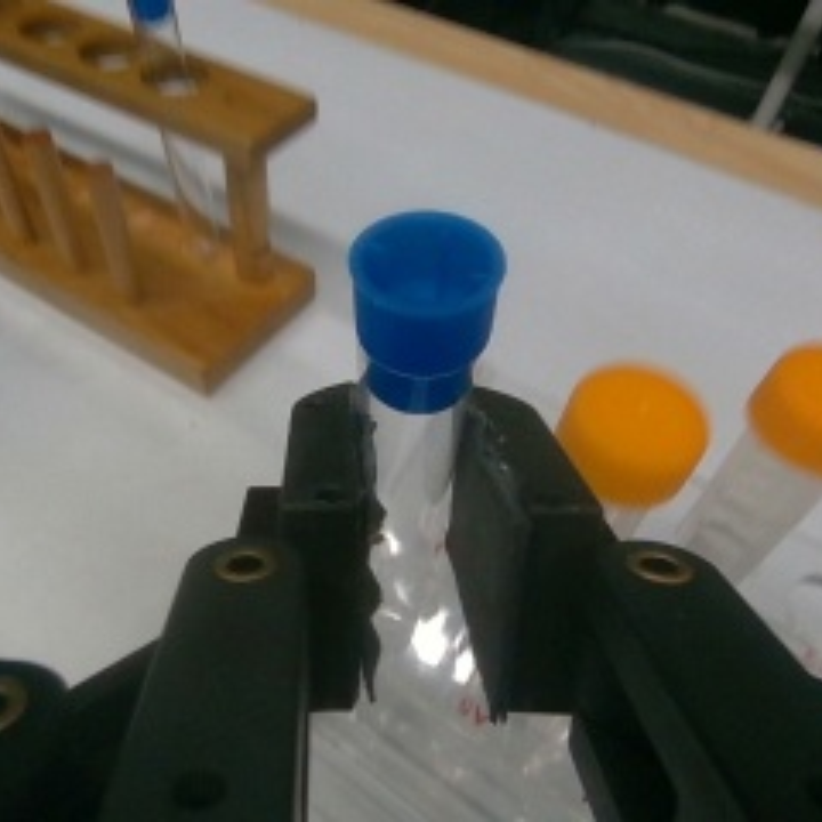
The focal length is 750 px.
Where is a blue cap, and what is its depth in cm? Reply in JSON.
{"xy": [429, 262], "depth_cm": 6.5}
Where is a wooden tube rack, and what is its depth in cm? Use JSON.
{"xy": [125, 289], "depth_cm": 26.8}
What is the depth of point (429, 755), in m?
0.190
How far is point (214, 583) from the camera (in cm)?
6.7
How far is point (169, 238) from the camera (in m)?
0.301
